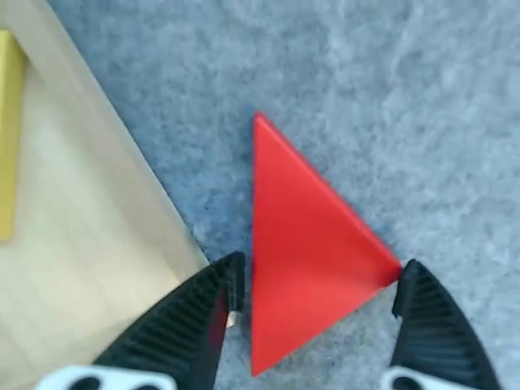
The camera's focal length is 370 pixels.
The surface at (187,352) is 4.9 centimeters above the table.
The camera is 11.4 centimeters above the table.
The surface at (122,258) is 0.0 centimeters above the table.
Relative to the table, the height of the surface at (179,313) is 3.8 centimeters.
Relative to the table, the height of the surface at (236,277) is 1.9 centimeters.
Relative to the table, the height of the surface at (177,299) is 3.4 centimeters.
